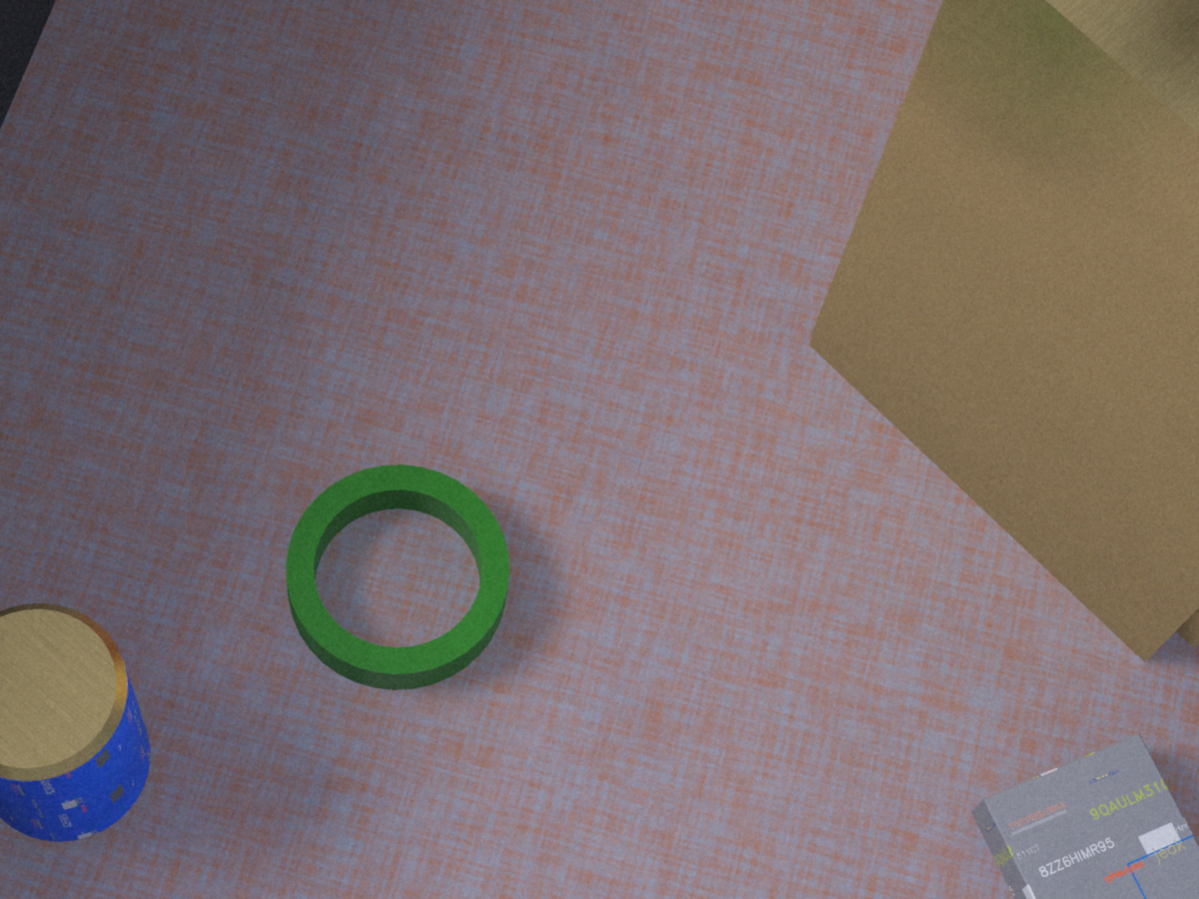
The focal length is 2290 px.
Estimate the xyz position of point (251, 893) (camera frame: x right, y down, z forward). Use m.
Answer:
(-0.152, 0.193, 0.997)

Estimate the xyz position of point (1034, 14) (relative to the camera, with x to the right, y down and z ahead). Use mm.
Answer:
(156, -156, 821)

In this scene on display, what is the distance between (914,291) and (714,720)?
0.215m

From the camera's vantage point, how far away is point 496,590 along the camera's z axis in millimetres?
1037

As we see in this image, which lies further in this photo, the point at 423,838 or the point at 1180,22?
the point at 423,838

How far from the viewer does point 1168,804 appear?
40.32 inches

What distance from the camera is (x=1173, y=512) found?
38.19 inches

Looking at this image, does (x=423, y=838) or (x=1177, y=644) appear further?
(x=1177, y=644)

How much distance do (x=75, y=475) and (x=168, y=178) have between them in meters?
0.163

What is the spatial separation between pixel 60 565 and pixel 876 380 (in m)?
0.392

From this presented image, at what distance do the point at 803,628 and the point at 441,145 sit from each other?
0.306 metres

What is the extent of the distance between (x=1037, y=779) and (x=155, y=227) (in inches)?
19.51

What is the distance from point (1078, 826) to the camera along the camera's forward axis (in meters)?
1.016

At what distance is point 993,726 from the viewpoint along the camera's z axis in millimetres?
1058

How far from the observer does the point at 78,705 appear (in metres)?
0.911

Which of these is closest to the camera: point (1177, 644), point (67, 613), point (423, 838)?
point (67, 613)

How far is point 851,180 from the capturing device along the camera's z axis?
1.166m

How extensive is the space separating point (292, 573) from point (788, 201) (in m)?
0.322

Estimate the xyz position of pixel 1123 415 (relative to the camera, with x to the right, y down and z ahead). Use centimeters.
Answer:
(21.7, -1.4, 95.0)

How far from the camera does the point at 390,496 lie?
105.9 centimetres

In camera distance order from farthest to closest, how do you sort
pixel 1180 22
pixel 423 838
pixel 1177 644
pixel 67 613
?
pixel 1177 644, pixel 423 838, pixel 67 613, pixel 1180 22

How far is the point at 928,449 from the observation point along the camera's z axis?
1.102 metres
